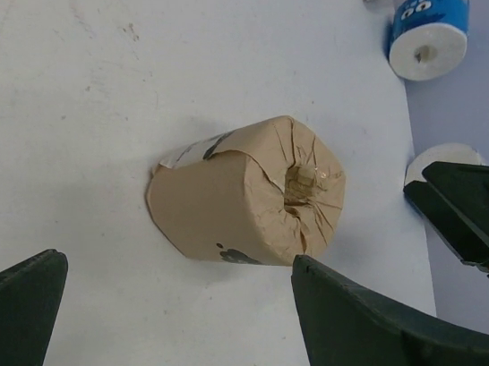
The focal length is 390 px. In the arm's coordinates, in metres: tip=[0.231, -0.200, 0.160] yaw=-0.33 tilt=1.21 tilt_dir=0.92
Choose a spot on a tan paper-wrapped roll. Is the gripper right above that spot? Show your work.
Tan paper-wrapped roll: at (246, 190)
Spot straight below the gripper: (41, 275)
Error right in the image ~ 0.082 m
Error up in the image ~ 0.051 m
Image right, in the arm's axes = (cos(yaw), sin(yaw)) = (cos(-0.33), sin(-0.33)) = (0.946, -0.324)
Image up, in the arm's axes = (-sin(yaw), cos(yaw)) = (0.324, 0.946)
Move = error right * image right + error up * image up = 0.082 * (0.946, -0.324) + 0.051 * (0.324, 0.946) = (0.094, 0.022) m
New position = tip + move = (0.231, -0.200) + (0.094, 0.022) = (0.325, -0.178) m
Distance to move = sqrt(0.094**2 + 0.022**2) = 0.097 m
Lined up (within 0.02 m)? 0.097 >= 0.02, so no
